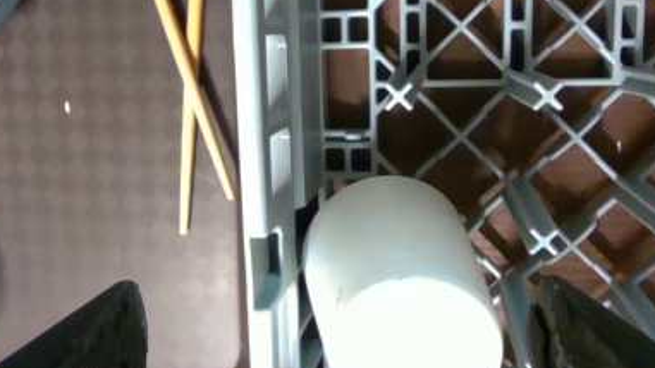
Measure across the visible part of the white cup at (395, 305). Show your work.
Physical size ≈ 5.8 cm
Edge pixels: (319, 329), (482, 279)
Size in pixels = sqrt((482 - 319)^2 + (329 - 279)^2) = 170 px
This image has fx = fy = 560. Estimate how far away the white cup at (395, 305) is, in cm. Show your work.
Distance from the camera = focal length * physical size / size in pixels = 560 * 5.8 / 170 = 19.1 cm
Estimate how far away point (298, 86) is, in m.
0.253
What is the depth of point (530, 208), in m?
0.228
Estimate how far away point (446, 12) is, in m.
0.264
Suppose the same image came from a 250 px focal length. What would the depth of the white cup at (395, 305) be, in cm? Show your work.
Distance from the camera = focal length * physical size / size in pixels = 250 * 5.8 / 170 = 8.5 cm
